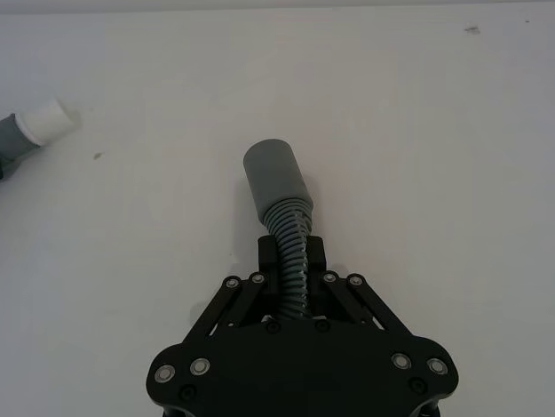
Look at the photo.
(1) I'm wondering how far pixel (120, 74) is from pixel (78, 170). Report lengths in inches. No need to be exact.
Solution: approximately 3 in
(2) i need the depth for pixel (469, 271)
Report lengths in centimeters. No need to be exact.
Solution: approximately 16 cm
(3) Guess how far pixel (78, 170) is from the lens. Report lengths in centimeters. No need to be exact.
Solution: approximately 22 cm
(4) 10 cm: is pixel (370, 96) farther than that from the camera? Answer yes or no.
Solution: yes
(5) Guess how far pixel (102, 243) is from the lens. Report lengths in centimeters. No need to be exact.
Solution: approximately 19 cm
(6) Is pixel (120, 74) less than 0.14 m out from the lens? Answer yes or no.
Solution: no
